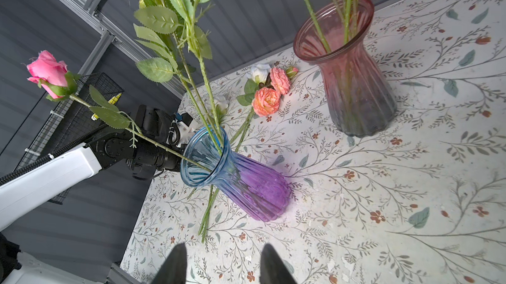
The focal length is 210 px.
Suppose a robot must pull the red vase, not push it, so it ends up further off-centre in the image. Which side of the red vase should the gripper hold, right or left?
right

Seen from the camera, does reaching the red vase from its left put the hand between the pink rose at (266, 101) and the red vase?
yes

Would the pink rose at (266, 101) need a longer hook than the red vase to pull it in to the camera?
yes

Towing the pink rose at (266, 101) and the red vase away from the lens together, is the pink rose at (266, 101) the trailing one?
no

